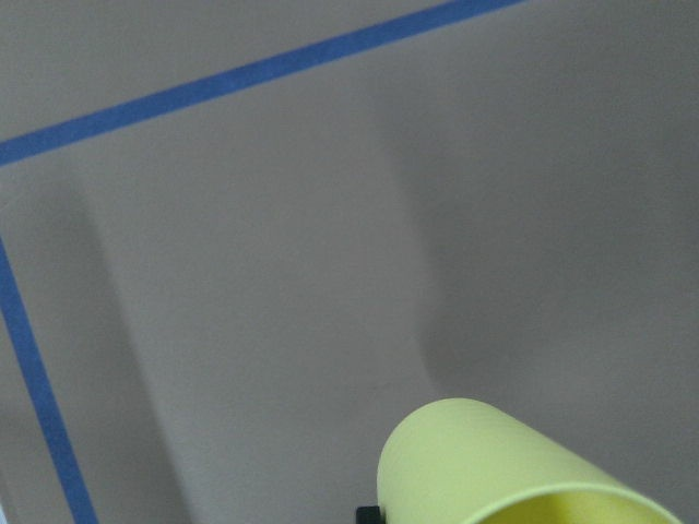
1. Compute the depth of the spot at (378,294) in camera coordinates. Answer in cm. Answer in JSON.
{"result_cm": 23.3}
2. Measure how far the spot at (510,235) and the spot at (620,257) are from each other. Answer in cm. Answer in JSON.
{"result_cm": 5.5}
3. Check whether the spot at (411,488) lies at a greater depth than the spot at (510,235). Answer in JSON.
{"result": false}
